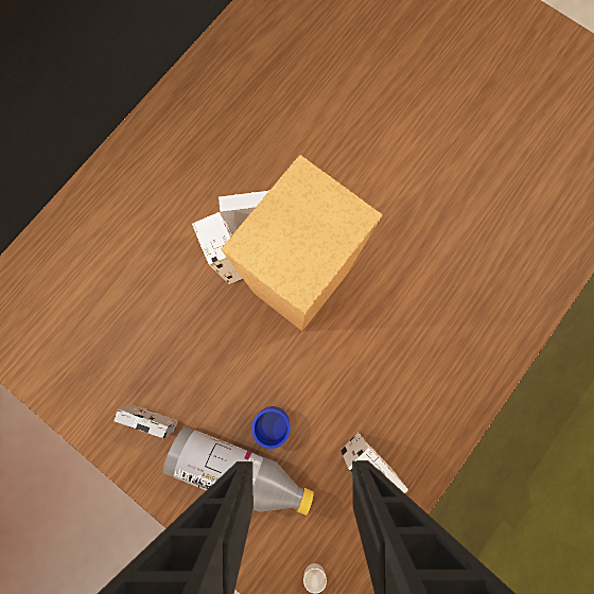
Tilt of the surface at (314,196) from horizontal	0°
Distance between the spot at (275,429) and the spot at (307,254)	12.5 inches
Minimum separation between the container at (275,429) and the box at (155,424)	4.4 inches
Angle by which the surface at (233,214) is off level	89°
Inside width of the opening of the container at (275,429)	1.8 inches
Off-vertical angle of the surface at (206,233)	90°
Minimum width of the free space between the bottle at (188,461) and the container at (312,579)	3.0 inches
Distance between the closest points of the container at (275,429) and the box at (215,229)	7.5 inches
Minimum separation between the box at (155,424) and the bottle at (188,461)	0.7 inches
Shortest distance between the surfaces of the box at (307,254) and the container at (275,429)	4.5 inches
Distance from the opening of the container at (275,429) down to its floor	1.2 inches
